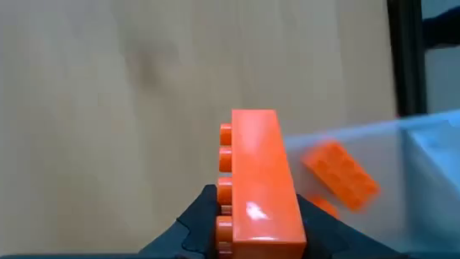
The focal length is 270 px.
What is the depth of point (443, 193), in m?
0.219
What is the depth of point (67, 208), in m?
0.239
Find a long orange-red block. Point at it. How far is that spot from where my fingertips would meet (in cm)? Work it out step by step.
Where the fingertips would meet: pixel (246, 200), depth ≈ 11.0 cm
Long orange-red block: pixel (260, 196), depth ≈ 7.9 cm
Ahead = object depth - fingertip depth = 7.9 - 11.0 = -3.1 cm
Right of the fingertips ≈ 0.1 cm
Down from the fingertips ≈ -0.6 cm
Distance = √(ahead² + right² + down²) = √((-3.1)² + 0.1² + (-0.6)²) = 3.2 cm
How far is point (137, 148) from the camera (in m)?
0.238
